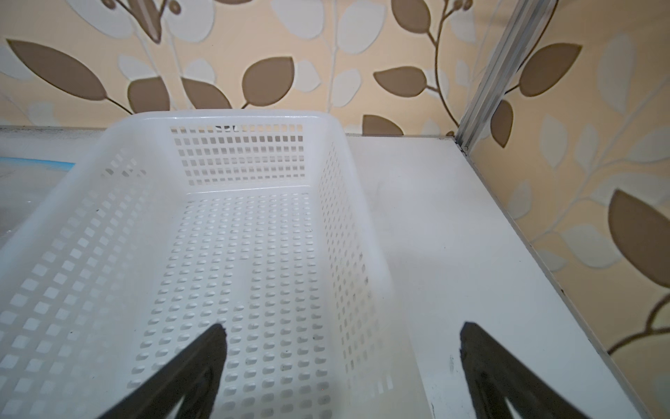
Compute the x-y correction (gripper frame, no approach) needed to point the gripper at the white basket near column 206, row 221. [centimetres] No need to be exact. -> It's 18 cm to the left and 7 cm down in the gripper's frame.
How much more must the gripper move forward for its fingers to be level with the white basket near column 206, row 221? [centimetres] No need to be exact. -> That'd be 21 cm.
